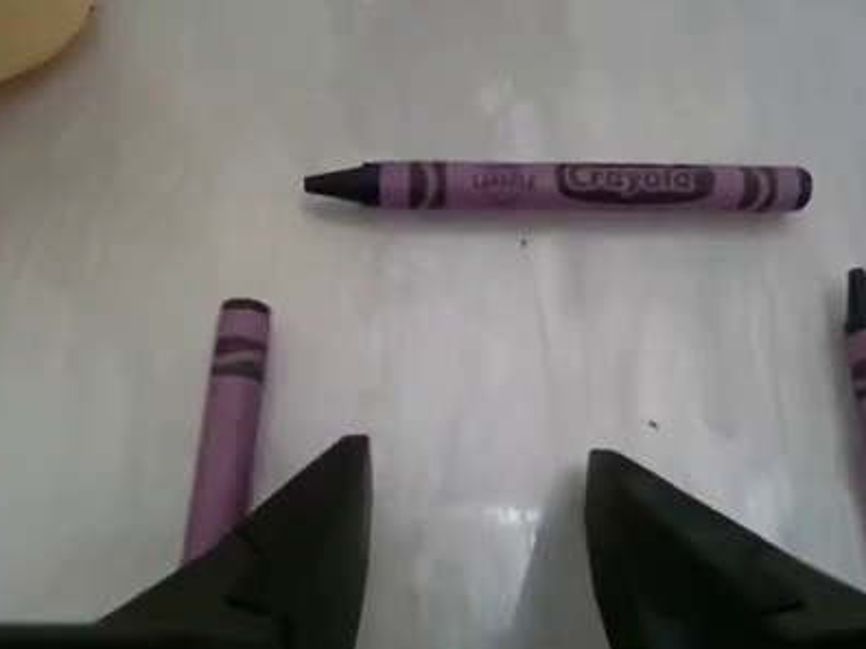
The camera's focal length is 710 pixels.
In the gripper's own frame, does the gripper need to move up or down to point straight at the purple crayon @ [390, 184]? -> up
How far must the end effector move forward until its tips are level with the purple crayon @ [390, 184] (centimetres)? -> around 3 cm
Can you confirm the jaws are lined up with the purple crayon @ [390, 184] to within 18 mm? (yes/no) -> no
